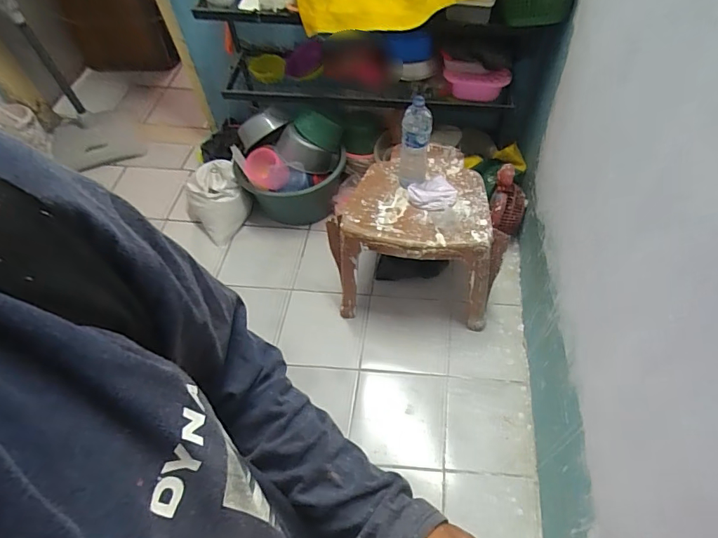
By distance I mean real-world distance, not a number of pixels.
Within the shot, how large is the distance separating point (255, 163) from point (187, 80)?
0.976 metres

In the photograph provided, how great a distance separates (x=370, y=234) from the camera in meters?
1.376

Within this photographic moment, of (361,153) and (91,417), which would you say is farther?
(361,153)

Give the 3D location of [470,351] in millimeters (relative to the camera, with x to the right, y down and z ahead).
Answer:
(408, 299, 1596)

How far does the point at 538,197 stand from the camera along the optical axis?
5.653 ft

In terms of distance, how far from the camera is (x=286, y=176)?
6.120ft

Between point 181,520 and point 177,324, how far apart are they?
4.51 inches

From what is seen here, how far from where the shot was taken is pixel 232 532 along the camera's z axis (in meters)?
0.232

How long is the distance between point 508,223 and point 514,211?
5.2 cm

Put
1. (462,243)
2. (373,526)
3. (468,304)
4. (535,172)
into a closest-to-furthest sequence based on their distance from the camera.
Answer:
(373,526) < (462,243) < (468,304) < (535,172)

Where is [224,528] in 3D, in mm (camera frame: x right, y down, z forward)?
(-63, 125, 229)

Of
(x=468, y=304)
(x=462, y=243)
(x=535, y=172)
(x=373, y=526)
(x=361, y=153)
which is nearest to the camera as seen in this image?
(x=373, y=526)

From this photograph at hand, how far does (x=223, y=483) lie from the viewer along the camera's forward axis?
0.232 metres

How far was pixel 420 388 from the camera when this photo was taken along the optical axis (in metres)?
1.546

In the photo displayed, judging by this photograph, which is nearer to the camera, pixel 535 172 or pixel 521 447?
pixel 521 447

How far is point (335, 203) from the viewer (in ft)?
6.545

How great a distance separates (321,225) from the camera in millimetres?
2025

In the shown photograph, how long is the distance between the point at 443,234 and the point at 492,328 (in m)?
0.491

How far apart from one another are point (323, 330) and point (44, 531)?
61.31 inches

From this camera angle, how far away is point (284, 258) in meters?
2.023

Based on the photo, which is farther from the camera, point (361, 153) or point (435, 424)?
point (361, 153)

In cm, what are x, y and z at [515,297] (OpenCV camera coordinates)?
(62.7, 11.1, 173.4)

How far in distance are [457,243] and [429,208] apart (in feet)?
0.662
